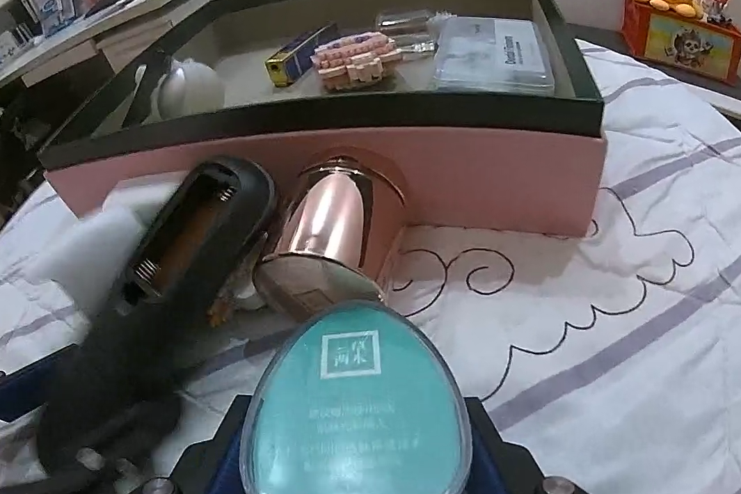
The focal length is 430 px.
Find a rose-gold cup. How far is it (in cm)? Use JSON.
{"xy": [333, 251], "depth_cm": 12.6}
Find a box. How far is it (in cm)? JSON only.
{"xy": [287, 65], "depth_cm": 25.3}
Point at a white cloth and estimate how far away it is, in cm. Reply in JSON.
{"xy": [666, 355], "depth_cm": 11.5}
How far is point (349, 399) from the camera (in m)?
0.102
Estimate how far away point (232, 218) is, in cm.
14.0
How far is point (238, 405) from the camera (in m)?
0.107
